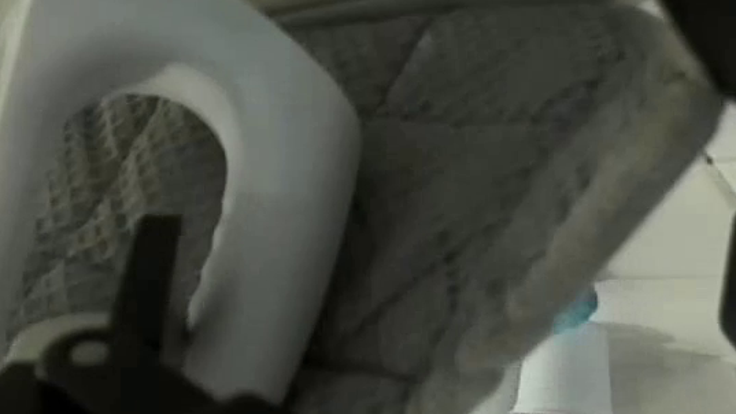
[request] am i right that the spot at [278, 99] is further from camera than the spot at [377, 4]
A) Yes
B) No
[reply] B
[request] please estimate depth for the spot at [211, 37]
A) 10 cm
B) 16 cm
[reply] B
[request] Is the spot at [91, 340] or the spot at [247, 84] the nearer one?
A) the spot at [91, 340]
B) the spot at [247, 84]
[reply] A
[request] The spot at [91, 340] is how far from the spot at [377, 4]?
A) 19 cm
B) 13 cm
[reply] B
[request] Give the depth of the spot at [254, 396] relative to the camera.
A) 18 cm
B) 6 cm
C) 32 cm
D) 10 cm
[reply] D
